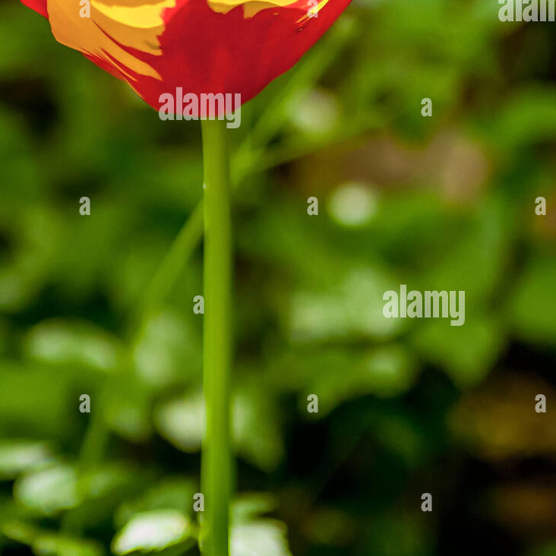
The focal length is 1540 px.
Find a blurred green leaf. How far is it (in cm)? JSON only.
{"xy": [151, 531], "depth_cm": 29.6}
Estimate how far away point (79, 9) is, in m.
0.271
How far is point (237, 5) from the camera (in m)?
0.266
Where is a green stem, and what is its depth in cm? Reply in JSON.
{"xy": [218, 364], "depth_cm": 28.7}
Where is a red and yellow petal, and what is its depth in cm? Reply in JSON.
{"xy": [194, 17], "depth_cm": 26.7}
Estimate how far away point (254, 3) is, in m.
0.267
